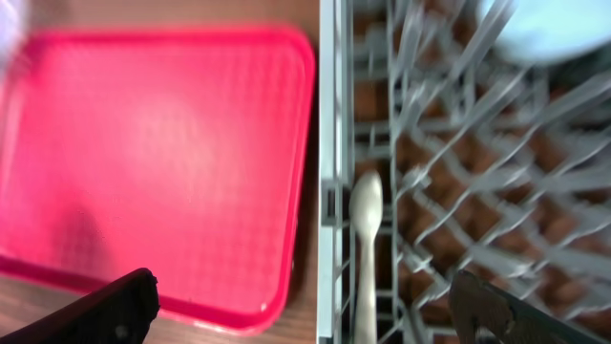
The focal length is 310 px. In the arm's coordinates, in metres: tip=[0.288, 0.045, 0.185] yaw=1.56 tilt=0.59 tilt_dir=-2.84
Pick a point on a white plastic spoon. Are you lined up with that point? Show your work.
White plastic spoon: pixel (366, 199)
Going straight down, the gripper lands at: (335, 248)
Gap right in the picture ~ 0.019 m
Gap up in the picture ~ 0.032 m
Picture right, in the arm's axes = (cos(yaw), sin(yaw)) = (cos(1.56), sin(1.56)) = (0.011, 1.000)
Picture up, in the arm's axes = (-sin(yaw), cos(yaw)) = (-1.000, 0.011)
Move = gap right * picture right + gap up * picture up = 0.019 * (0.011, 1.000) + 0.032 * (-1.000, 0.011) = (-0.032, 0.019) m
Target = tip + move = (0.288, 0.045) + (-0.032, 0.019) = (0.256, 0.064) m
Length of the move = sqrt((-0.032)**2 + 0.019**2) = 0.037 m
Lined up (within 0.02 m)? 0.037 >= 0.02, so no
